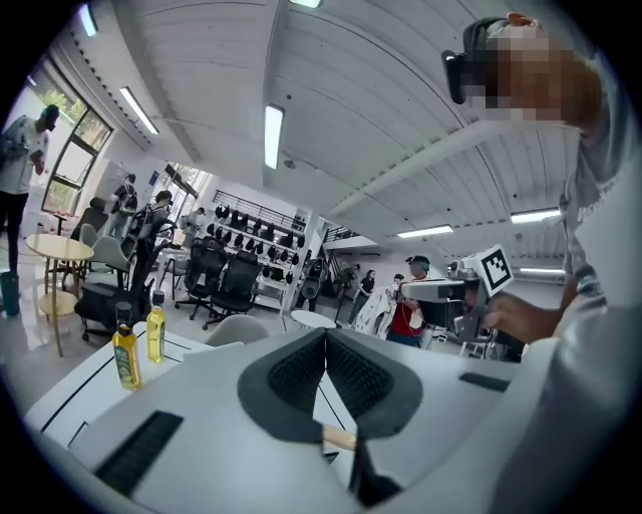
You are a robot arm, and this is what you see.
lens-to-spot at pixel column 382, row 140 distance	1.52 metres.
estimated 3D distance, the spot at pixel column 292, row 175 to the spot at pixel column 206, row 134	1.90 metres.
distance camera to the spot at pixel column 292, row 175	2.91 metres.
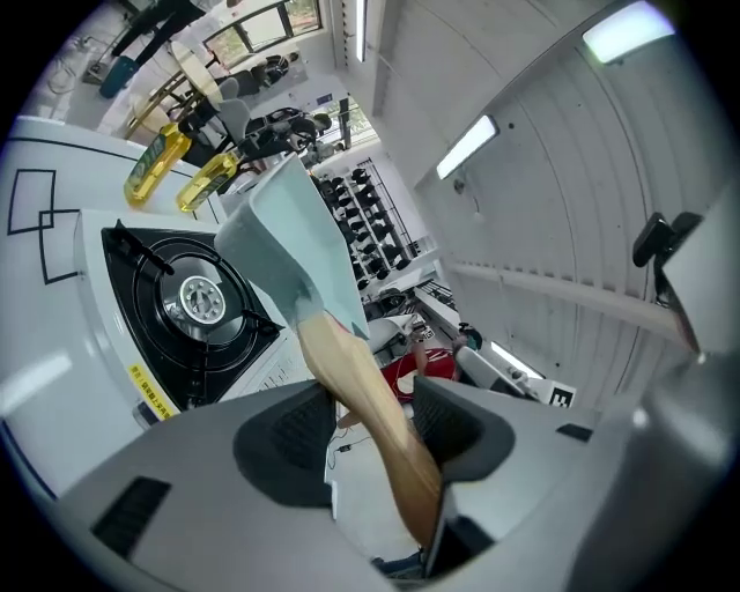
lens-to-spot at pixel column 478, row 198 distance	2.04 metres.
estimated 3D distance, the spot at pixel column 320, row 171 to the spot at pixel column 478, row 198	7.45 metres.
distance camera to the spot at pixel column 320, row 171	6.79 metres.
